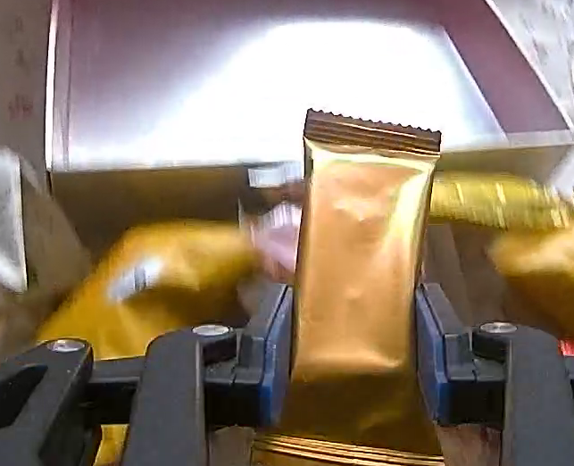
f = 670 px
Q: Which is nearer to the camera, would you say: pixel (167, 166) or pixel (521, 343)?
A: pixel (521, 343)
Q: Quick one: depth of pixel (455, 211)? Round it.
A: 9 inches
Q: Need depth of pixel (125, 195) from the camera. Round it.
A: 11 inches
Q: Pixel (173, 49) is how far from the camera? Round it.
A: 14 inches
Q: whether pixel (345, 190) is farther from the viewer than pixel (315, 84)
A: no
